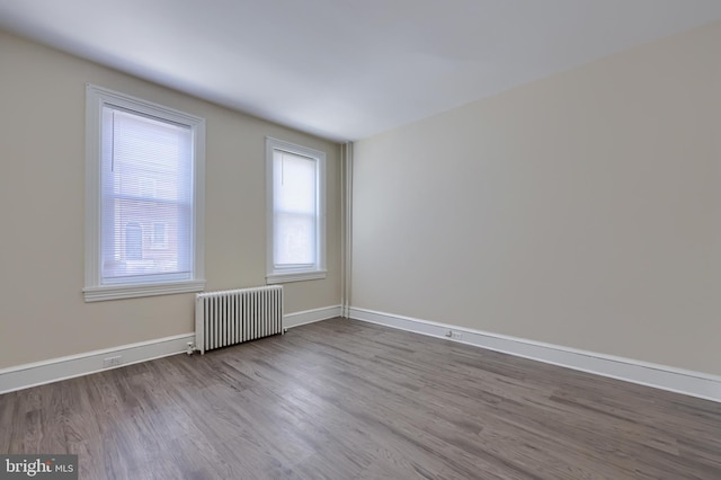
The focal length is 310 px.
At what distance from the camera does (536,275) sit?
3.30 m

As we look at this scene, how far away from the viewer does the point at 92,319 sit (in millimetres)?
2910

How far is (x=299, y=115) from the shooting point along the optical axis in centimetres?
413

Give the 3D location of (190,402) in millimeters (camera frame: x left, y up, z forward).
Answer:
(1307, -1255, 2385)

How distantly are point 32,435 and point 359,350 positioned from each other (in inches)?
103

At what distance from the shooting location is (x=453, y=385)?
8.82 ft

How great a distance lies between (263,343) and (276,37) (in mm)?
3278

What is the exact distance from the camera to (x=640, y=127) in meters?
2.73

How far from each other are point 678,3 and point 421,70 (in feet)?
6.18

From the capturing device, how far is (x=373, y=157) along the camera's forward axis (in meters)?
4.92

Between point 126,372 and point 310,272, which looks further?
point 310,272

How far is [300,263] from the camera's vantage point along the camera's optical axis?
483 centimetres

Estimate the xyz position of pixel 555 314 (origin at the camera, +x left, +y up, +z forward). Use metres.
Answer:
(-2.00, -0.77, 3.16)

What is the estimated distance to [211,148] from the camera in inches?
148

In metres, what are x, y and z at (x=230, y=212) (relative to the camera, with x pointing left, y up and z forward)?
(1.65, 0.35, 3.92)

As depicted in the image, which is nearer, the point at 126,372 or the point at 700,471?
the point at 700,471

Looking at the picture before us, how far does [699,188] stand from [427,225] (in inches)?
99.2

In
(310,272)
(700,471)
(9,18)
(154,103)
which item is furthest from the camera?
(310,272)

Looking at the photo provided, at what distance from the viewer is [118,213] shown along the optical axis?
3.08 m

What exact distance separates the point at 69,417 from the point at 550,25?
181 inches

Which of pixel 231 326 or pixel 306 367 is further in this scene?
pixel 231 326

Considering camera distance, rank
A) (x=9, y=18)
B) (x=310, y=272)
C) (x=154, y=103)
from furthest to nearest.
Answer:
(x=310, y=272) → (x=154, y=103) → (x=9, y=18)

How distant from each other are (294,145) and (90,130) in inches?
93.0
